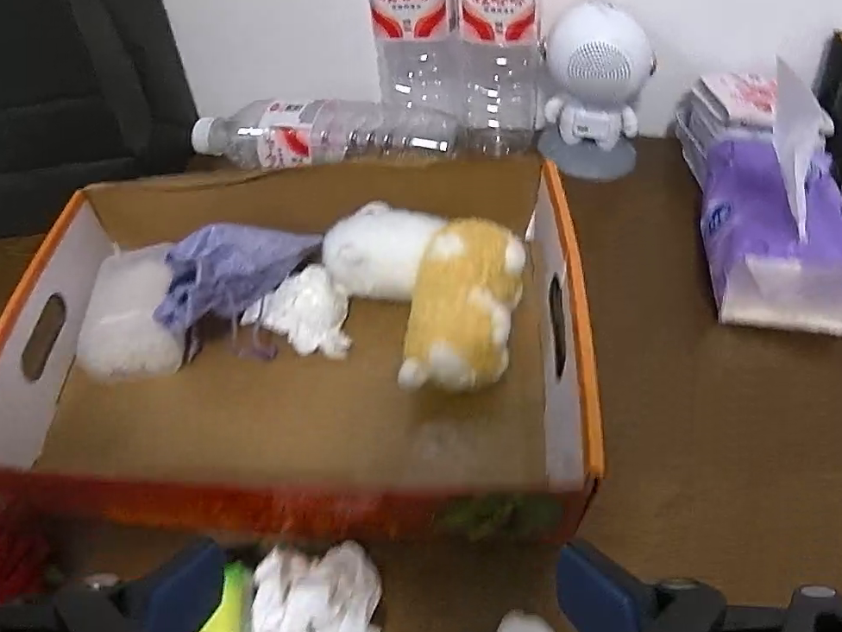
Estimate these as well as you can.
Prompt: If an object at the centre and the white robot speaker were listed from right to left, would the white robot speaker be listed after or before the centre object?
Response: Before

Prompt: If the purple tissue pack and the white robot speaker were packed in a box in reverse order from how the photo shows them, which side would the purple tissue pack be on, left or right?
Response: Left

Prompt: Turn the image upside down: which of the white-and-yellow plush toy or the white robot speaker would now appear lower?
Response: The white robot speaker

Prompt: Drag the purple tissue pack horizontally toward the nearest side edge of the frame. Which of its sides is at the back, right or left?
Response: Left

